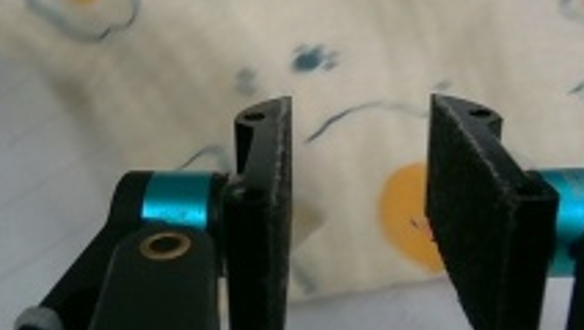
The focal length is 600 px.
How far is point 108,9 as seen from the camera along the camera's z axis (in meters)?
0.134

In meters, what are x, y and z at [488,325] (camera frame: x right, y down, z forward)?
(0.027, 0.022, 0.083)

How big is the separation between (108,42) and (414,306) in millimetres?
97

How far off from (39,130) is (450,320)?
0.129 m

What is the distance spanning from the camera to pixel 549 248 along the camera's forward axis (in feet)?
0.246

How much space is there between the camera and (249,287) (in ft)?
0.248

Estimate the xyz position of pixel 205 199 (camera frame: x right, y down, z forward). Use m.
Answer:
(-0.011, 0.004, 0.076)

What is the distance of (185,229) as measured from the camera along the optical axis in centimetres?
7.0

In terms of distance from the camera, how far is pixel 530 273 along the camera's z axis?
0.249 ft

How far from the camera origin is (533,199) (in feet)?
0.240

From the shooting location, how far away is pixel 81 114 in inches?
7.24

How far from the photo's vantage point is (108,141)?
0.587 ft

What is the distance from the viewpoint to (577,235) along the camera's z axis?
0.247ft

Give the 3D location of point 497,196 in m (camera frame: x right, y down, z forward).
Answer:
(0.026, 0.004, 0.077)
